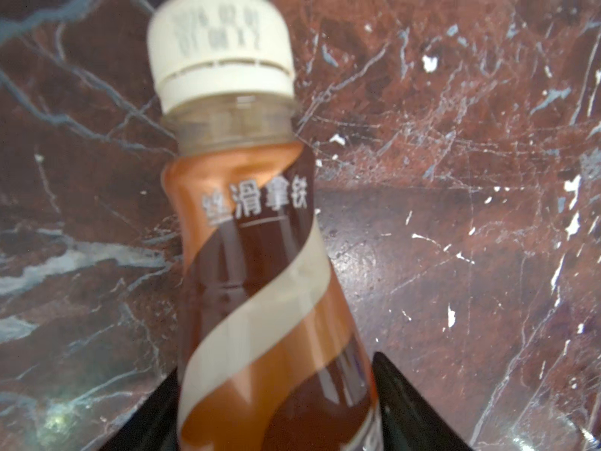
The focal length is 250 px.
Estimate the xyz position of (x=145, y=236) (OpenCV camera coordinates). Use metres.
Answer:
(-0.051, 0.003, 0.080)

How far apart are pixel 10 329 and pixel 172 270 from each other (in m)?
0.052

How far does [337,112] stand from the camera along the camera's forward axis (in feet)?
0.291

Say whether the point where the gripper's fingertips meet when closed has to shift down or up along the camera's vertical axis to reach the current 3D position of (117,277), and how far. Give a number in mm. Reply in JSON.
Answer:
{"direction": "up", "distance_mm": 34}

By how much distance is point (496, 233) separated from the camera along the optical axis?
0.427 ft

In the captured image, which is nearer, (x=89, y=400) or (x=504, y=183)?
(x=89, y=400)

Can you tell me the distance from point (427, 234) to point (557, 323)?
5.14 inches

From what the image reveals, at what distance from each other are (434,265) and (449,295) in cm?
2.1

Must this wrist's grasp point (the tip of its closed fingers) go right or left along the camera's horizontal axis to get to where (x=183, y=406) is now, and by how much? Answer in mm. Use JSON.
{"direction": "left", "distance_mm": 22}

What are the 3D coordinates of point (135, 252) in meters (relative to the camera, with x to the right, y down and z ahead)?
(-0.055, 0.008, 0.081)

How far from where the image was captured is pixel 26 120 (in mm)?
63

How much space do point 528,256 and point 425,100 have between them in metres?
0.105

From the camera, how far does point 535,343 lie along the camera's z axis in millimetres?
170

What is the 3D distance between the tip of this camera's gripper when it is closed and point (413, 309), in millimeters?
72

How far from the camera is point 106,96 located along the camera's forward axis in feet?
0.220

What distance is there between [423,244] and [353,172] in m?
0.049

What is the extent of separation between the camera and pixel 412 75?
94 millimetres

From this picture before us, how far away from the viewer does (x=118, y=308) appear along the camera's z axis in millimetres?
84

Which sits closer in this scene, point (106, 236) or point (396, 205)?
point (106, 236)

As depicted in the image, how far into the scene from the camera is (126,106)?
69 millimetres

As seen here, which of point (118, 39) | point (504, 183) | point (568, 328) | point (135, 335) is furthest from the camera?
point (568, 328)

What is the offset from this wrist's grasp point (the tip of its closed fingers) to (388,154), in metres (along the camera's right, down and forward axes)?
(0.040, -0.076, 0.006)

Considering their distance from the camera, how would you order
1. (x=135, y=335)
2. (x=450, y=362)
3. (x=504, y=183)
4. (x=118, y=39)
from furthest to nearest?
(x=450, y=362), (x=504, y=183), (x=135, y=335), (x=118, y=39)

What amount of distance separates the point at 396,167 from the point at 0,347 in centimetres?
14.9

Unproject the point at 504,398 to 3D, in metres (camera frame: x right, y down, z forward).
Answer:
(0.135, 0.108, 0.178)

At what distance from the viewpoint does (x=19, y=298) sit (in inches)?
2.90
